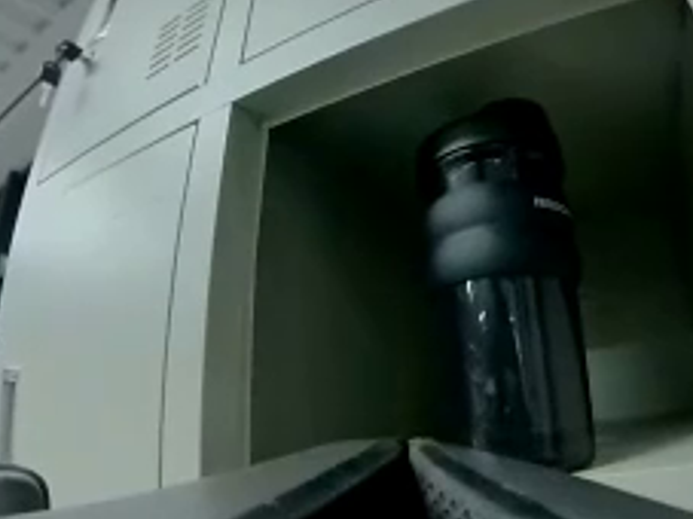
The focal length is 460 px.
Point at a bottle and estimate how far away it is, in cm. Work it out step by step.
Pixel: (517, 288)
Edge pixels: (446, 292), (577, 280)
Size in the image = sqrt((577 - 446)^2 + (292 - 280)^2) = 132 px
Actual size ≈ 6.7 cm
Distance = focal length * actual size / size in the image = 460 * 6.7 / 132 = 23.3 cm
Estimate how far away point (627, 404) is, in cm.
46.1
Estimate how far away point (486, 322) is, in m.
0.22
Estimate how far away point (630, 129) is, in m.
0.34
